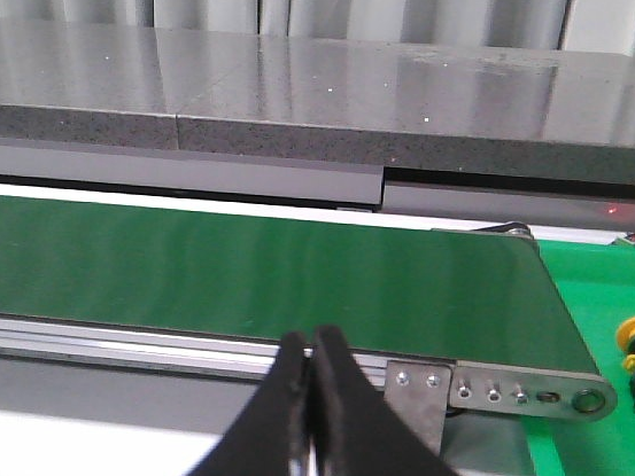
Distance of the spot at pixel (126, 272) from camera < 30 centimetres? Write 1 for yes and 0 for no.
0
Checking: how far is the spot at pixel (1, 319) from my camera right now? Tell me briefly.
Roughly 31.6 centimetres.
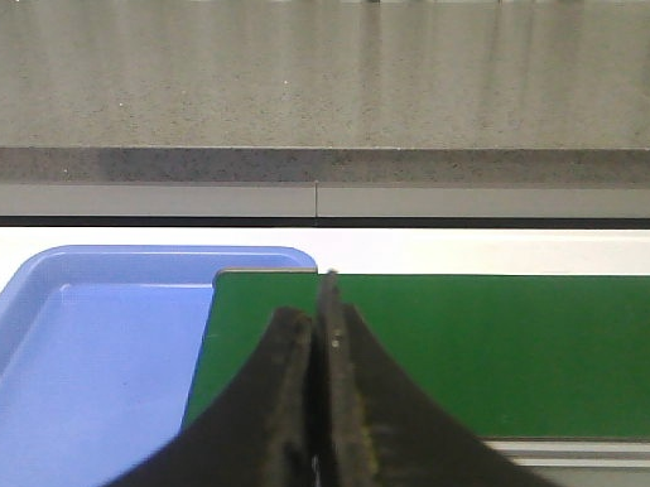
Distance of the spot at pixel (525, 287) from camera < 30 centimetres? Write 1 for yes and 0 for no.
0
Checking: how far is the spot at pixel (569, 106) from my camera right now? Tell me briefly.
Roughly 69.0 centimetres.
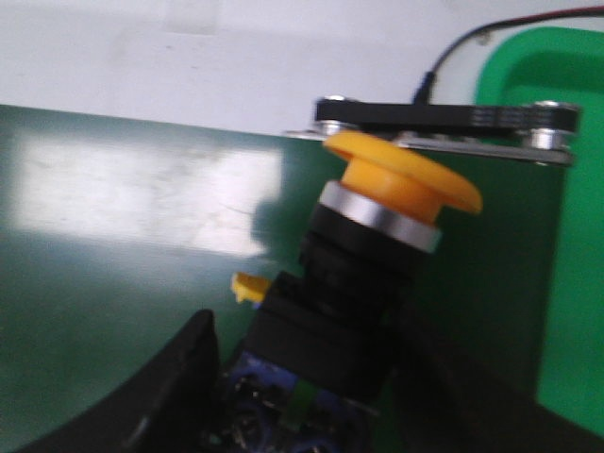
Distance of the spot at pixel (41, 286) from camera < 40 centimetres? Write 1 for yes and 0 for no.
1
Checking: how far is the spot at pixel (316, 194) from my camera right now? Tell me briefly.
Roughly 20.1 centimetres.
